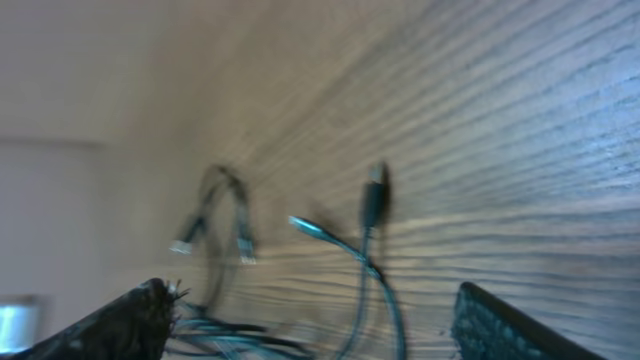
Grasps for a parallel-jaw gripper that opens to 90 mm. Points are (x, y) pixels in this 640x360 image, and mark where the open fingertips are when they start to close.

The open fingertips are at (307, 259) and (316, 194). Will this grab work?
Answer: Yes

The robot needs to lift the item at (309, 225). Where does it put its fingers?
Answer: [[307, 259], [311, 191]]

